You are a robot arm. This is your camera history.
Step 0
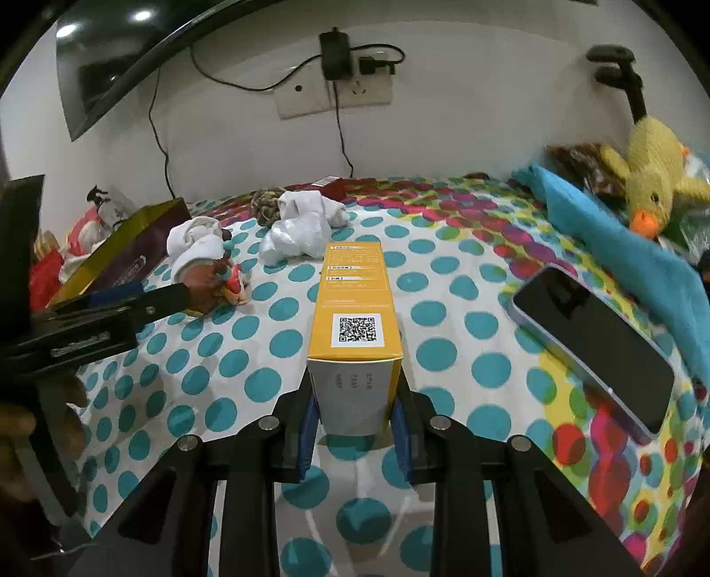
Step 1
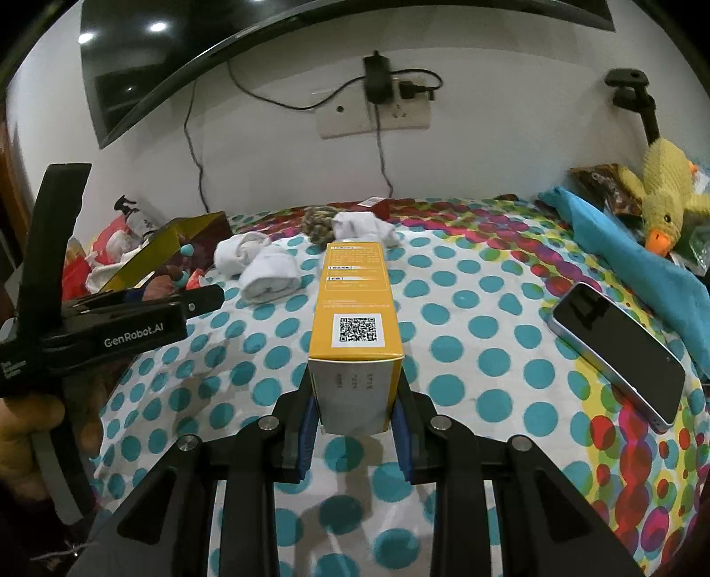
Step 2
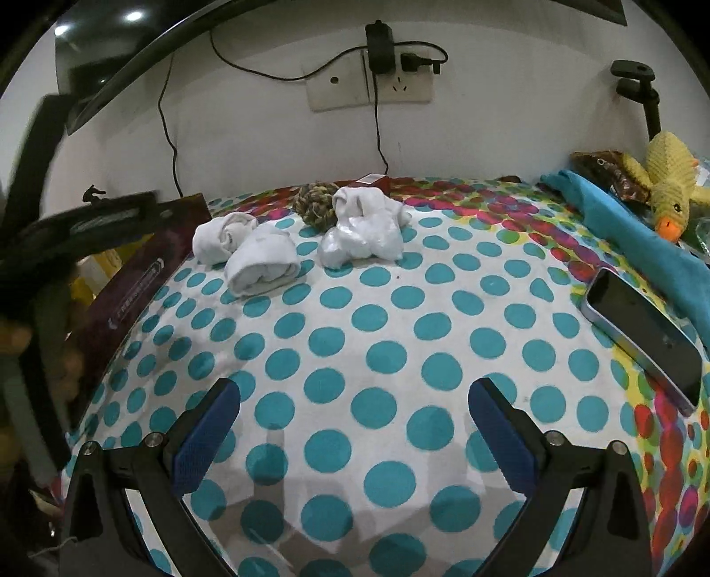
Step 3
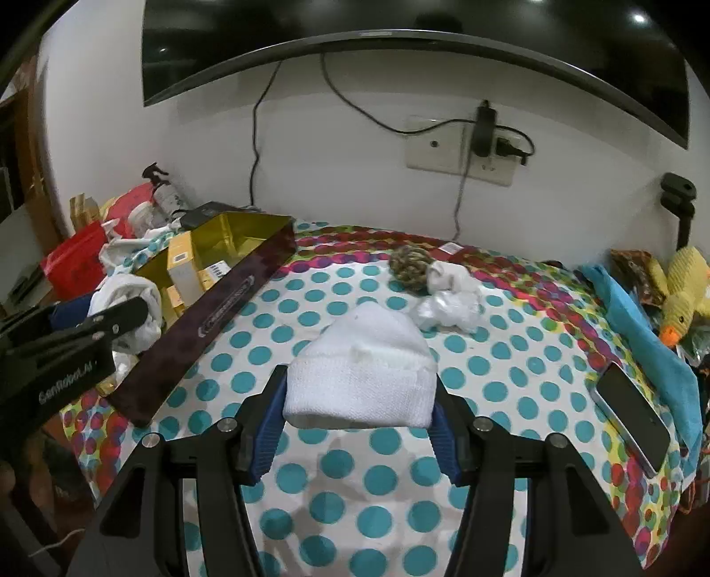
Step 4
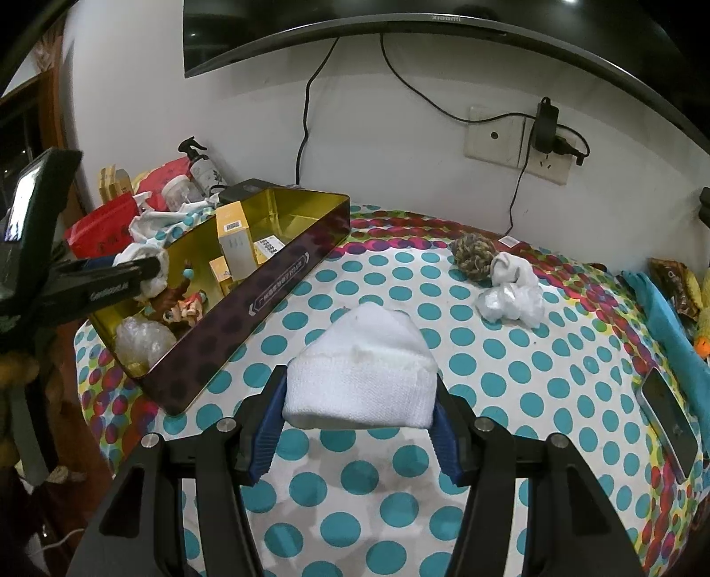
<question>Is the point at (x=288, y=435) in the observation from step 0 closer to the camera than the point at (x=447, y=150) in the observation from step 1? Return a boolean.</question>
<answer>true</answer>
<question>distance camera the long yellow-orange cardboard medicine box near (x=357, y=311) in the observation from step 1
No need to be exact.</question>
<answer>approx. 10cm</answer>
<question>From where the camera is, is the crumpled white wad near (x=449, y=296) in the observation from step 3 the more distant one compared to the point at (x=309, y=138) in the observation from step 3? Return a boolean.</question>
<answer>false</answer>
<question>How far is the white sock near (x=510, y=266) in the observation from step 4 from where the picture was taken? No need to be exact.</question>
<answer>approx. 25cm</answer>
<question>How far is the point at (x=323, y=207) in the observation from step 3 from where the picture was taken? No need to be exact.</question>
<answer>approx. 48cm</answer>
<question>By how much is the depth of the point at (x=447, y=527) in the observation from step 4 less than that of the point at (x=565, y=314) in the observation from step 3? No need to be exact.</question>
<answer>17cm</answer>
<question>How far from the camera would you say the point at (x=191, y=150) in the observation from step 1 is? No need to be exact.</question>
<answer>approx. 43cm</answer>
